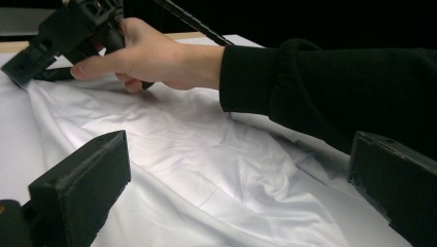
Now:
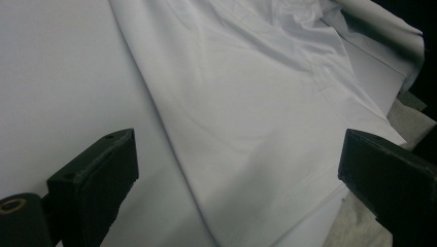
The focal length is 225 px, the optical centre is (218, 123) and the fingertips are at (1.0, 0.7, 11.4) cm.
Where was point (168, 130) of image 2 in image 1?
out of view
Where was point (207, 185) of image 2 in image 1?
out of view
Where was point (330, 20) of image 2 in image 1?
[306, 168]
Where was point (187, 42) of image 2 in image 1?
out of view
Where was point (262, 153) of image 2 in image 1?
out of view
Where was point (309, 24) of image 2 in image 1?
[283, 193]
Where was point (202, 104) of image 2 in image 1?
out of view
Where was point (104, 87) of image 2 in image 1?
out of view
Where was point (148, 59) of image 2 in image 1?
out of view
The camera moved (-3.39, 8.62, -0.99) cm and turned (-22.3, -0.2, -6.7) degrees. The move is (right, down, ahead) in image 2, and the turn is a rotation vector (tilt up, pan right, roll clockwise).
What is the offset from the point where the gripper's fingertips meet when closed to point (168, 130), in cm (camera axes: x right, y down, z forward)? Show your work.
Same point in image 1: out of view, so can't triangulate
Depth ~ 13.1 cm
Right of the camera = (x - centre x) * depth / focal length = (168 - 218) * 13.1 / 225 = -2.9 cm
Down from the camera = (y - centre y) * depth / focal length = (130 - 123) * 13.1 / 225 = 0.4 cm
Offset = (right, down, depth) - fingertips = (-2.9, 0.4, 13.1) - (1.0, 0.7, 11.4) = (-3.9, -0.3, 1.7) cm
Is that point where the fingertips would close? no
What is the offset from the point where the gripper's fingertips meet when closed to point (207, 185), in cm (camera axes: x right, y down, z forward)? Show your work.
Same point in image 1: out of view, so can't triangulate
Depth ~ 12.2 cm
Right of the camera = (x - centre x) * depth / focal length = (207 - 218) * 12.2 / 225 = -0.6 cm
Down from the camera = (y - centre y) * depth / focal length = (185 - 123) * 12.2 / 225 = 3.4 cm
Offset = (right, down, depth) - fingertips = (-0.6, 3.4, 12.2) - (1.0, 0.7, 11.4) = (-1.6, 2.7, 0.8) cm
Is that point where the fingertips would close? no
